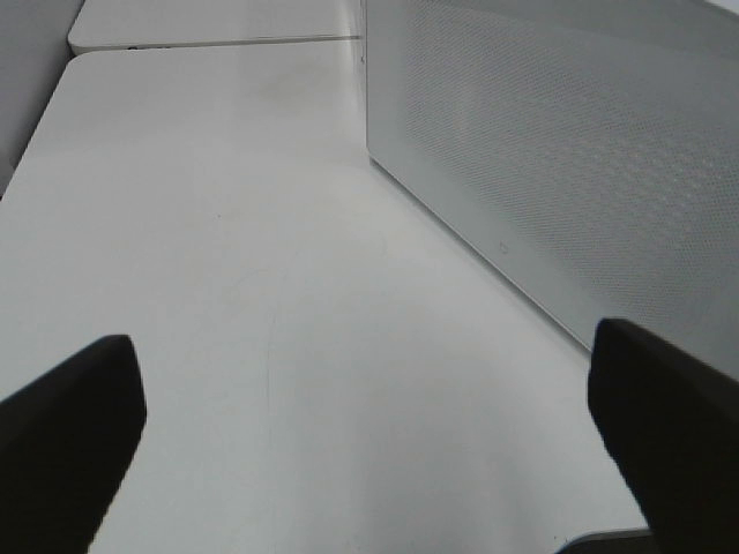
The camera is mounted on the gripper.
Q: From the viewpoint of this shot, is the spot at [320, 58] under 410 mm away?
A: No.
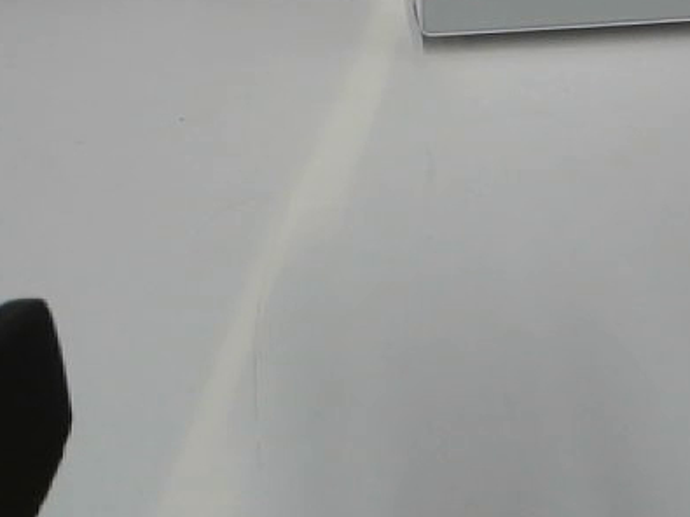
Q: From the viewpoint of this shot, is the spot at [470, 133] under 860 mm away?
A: Yes.
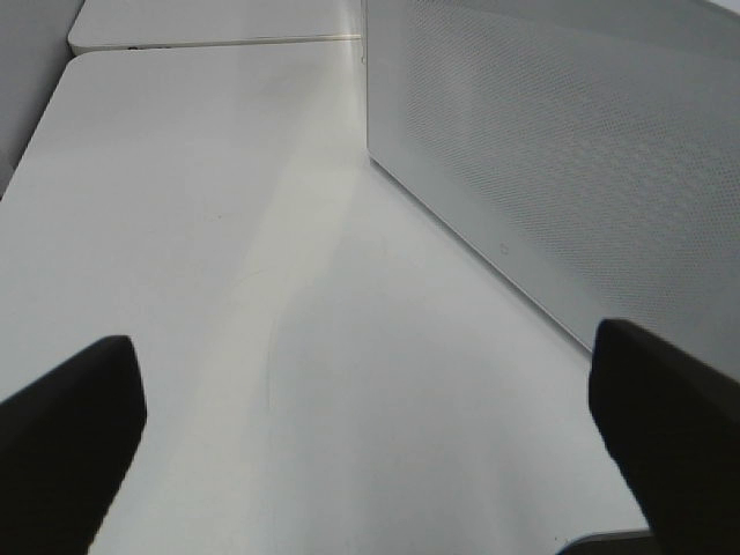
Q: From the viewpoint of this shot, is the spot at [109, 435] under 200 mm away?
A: Yes.
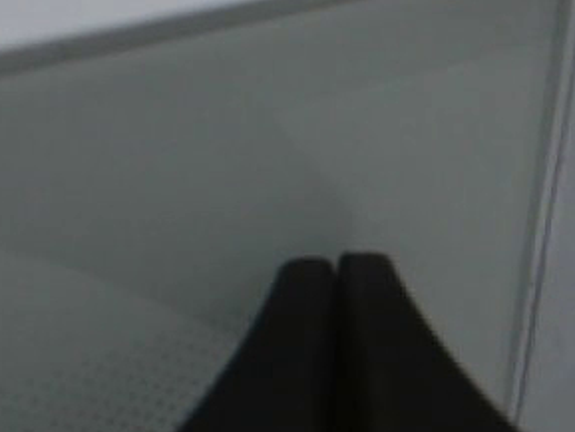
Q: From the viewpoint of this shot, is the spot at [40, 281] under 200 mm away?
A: Yes.
